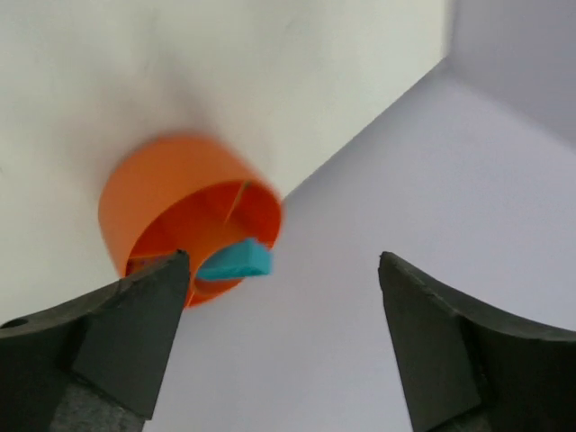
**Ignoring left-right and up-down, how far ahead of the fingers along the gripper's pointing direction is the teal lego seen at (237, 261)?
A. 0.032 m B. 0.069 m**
B

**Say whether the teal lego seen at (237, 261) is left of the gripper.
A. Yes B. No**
A

